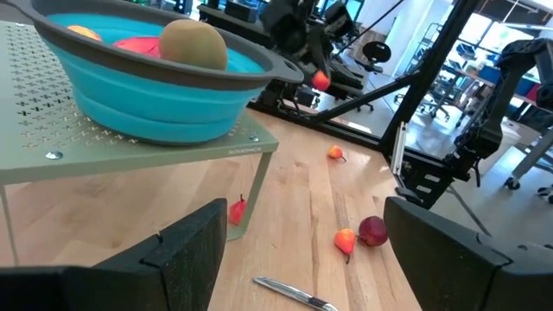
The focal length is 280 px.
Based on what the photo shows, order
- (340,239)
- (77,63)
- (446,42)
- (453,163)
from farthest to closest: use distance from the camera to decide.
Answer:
(453,163) → (446,42) → (340,239) → (77,63)

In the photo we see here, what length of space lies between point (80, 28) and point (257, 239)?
0.30 meters

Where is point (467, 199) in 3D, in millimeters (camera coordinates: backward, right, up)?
(-2922, 1997, -440)

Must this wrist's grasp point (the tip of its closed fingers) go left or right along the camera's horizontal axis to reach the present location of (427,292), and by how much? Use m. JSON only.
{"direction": "right", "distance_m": 0.033}

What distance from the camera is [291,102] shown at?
83.8 centimetres

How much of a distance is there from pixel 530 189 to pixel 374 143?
4.26 m

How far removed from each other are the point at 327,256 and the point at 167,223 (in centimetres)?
22.5

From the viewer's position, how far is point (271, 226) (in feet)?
1.37

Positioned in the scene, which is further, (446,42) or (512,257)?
(446,42)

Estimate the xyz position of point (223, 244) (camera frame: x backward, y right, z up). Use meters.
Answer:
(-0.100, -0.020, -0.031)

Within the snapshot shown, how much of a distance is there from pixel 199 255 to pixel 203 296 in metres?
0.01

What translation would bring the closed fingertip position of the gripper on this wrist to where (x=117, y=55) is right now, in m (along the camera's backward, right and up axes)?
(-0.050, -0.103, 0.078)

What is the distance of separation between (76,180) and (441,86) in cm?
584.0

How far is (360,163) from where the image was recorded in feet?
2.32

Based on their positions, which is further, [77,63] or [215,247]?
[77,63]

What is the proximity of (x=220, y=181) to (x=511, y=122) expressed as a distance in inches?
187.48

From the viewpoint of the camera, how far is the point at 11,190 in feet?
1.08

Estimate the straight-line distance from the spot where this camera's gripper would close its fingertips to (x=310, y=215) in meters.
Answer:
0.37

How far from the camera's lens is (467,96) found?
4898mm

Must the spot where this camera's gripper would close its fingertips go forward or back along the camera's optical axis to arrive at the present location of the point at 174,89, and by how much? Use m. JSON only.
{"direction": "forward", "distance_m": 0.072}

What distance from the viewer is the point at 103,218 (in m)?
0.34

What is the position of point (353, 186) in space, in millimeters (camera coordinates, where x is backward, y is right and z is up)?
(-600, 161, -60)

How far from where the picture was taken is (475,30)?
15.613 feet

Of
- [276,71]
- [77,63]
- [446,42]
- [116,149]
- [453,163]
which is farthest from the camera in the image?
[453,163]

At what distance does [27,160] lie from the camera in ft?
0.58

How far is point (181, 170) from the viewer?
0.46 meters

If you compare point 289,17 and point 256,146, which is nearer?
point 256,146
